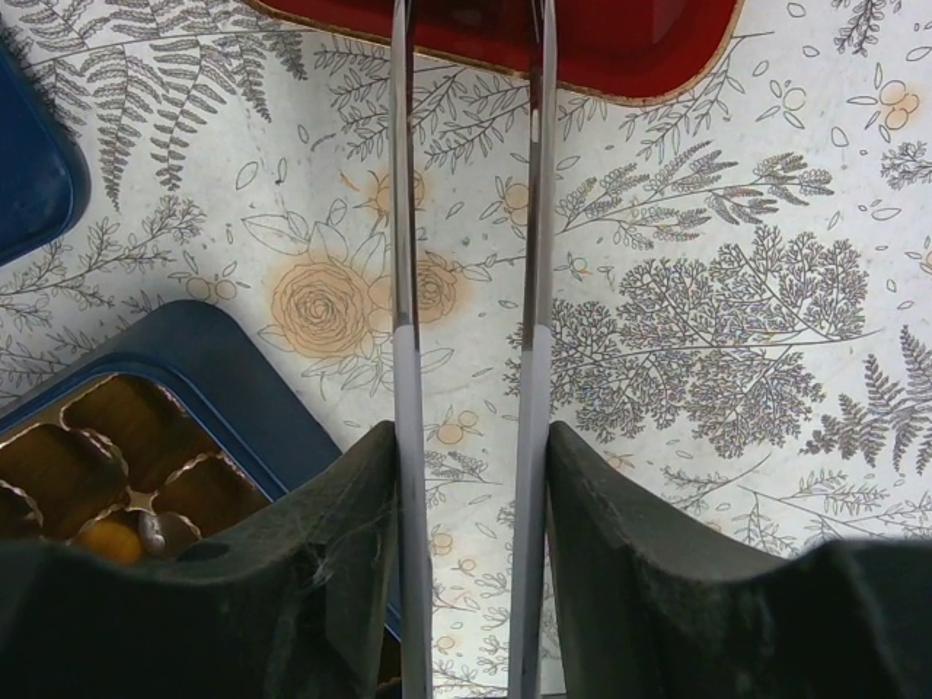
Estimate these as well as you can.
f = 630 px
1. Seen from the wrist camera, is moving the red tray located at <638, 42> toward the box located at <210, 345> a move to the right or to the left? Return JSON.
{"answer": "left"}
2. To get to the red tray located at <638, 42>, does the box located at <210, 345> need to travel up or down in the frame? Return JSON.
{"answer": "up"}
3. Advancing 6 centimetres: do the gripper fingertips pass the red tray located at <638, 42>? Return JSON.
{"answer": false}
